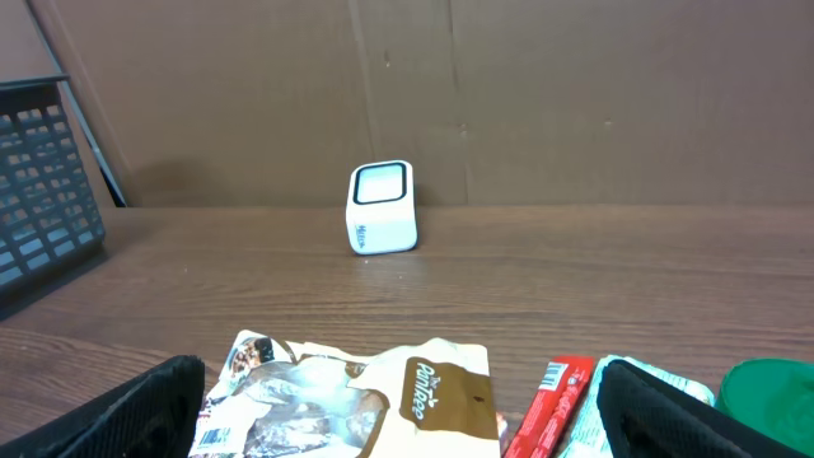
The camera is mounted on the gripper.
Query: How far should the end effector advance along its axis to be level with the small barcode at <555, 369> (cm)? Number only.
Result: 17.1
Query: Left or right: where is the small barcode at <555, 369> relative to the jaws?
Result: right
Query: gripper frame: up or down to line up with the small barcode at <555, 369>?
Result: down
